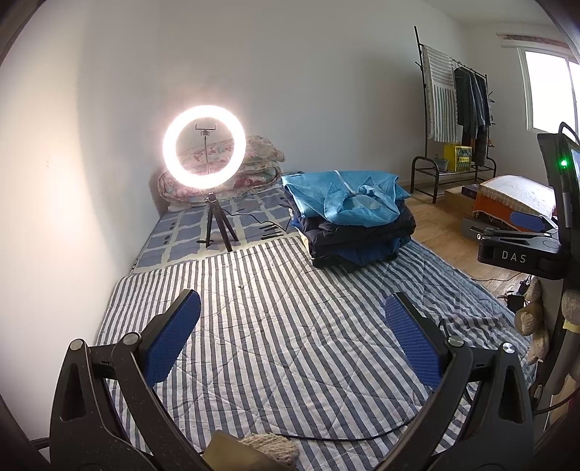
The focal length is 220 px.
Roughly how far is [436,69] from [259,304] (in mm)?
2471

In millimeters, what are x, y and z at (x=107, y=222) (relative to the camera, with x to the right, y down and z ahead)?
(-646, -23, 596)

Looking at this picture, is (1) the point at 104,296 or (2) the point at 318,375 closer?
(2) the point at 318,375

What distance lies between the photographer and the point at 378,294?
18.50 inches

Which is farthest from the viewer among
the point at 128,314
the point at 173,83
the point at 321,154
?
the point at 321,154

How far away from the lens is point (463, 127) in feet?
5.662

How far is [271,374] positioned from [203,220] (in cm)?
84.8

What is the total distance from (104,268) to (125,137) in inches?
24.71

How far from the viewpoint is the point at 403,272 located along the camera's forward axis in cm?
51.9

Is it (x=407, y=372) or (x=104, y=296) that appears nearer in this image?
(x=407, y=372)

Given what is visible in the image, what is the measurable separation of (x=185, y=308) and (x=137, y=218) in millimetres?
1016

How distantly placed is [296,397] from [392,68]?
100.43 inches

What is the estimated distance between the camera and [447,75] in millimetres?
1453

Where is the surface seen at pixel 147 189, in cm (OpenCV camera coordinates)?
(-77.9, -21.8, 102.9)

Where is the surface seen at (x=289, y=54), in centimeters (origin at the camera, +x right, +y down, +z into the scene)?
(-1.1, -141.7, 140.7)

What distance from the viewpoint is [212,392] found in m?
0.287

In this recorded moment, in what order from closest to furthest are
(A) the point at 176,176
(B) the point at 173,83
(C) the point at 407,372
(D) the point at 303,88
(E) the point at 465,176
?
(C) the point at 407,372 → (A) the point at 176,176 → (B) the point at 173,83 → (D) the point at 303,88 → (E) the point at 465,176

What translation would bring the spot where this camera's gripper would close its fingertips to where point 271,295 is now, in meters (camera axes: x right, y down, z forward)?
(-0.046, 0.124, 0.388)

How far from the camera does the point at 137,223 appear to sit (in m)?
0.855

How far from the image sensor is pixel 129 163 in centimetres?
82.3

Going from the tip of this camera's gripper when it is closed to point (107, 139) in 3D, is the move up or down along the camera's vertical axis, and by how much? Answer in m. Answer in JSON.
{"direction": "up", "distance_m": 0.388}

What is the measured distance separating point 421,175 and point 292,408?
2482 millimetres

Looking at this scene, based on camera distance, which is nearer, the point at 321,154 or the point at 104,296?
the point at 104,296

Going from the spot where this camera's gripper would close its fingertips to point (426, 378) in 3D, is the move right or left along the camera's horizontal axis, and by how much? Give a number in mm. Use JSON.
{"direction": "right", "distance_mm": 54}

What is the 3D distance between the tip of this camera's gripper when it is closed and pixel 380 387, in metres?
0.302

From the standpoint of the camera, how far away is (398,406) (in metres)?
0.235

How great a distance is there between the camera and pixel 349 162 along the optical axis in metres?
1.965
